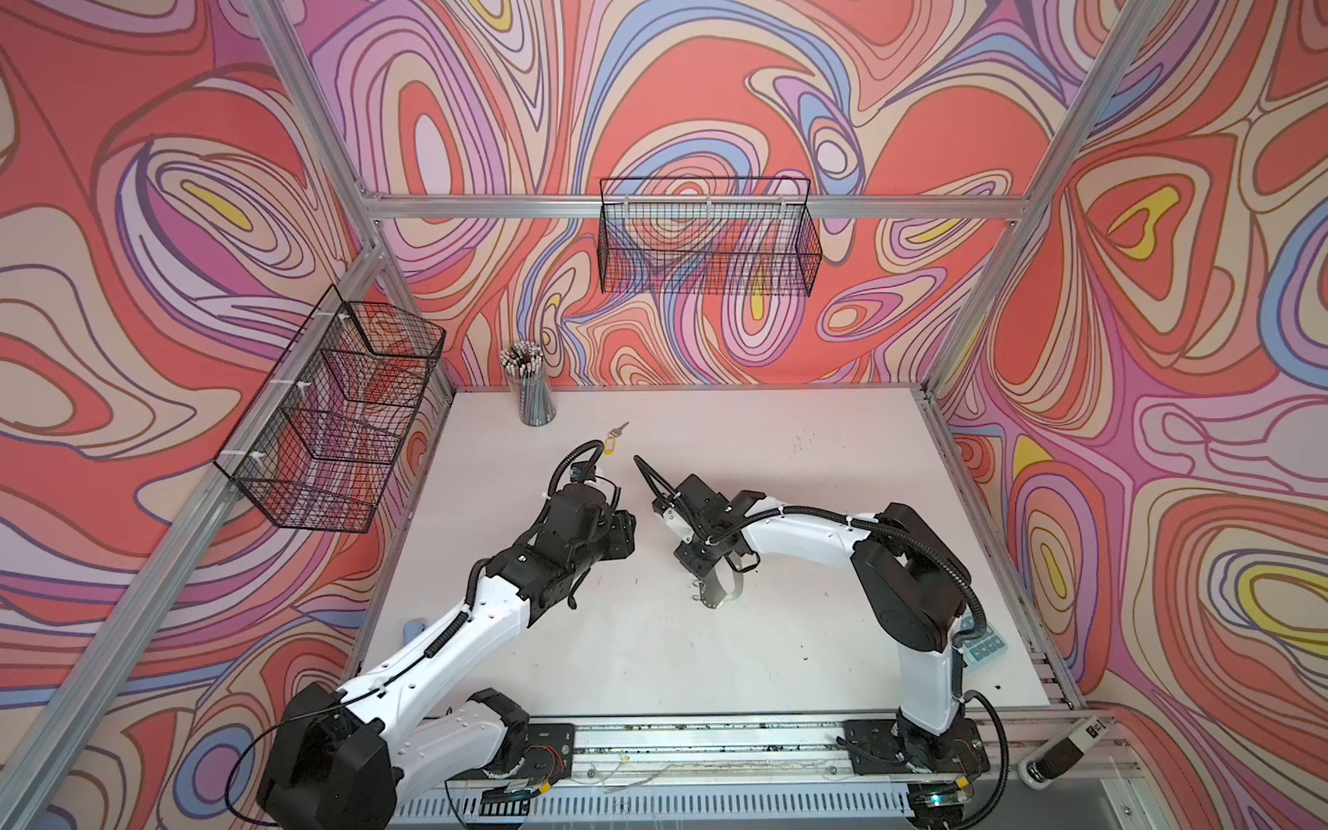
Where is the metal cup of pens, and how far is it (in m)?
(525, 364), 1.036 m
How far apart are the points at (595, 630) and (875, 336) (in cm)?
88.7
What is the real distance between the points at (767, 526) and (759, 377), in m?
0.69
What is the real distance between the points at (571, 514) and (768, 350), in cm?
76.7
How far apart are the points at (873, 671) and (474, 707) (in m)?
0.61
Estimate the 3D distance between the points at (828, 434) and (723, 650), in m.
0.55
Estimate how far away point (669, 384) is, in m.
1.29
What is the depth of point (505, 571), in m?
0.57
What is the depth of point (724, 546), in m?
0.69
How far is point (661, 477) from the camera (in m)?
0.76
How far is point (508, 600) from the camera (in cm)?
53.5
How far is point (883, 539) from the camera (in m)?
0.56
